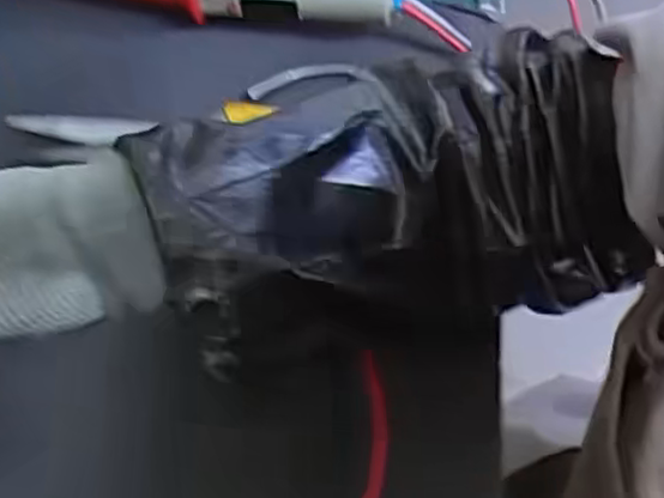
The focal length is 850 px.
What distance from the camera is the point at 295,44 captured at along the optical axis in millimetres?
480

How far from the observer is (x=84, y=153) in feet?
1.388

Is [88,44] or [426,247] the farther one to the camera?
[88,44]

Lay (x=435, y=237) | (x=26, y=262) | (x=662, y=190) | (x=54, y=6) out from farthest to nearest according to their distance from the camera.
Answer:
(x=54, y=6) > (x=435, y=237) > (x=662, y=190) > (x=26, y=262)

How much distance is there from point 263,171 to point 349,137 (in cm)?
3.4

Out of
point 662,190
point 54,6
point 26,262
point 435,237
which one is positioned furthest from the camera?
point 54,6

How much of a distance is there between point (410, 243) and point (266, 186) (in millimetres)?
63

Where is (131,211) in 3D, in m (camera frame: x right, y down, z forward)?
(-0.063, -0.012, 0.269)

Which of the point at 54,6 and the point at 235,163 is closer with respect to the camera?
the point at 235,163

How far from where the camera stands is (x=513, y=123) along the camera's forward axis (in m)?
0.312

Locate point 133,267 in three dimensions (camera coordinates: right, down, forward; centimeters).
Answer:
(-6.5, 0.6, 28.1)

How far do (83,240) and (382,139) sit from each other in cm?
10.9

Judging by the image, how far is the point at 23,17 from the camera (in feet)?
1.541

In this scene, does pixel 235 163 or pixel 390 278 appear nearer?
pixel 235 163

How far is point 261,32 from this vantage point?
475mm

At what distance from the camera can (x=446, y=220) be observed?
0.319m

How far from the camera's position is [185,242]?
0.270m

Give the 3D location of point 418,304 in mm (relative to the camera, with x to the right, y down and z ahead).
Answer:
(34, 22, 333)

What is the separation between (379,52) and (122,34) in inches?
5.74

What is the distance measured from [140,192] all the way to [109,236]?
1.8 centimetres

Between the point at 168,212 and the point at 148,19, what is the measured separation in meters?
0.248

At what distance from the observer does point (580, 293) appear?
0.376 metres

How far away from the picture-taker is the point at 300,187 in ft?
0.975
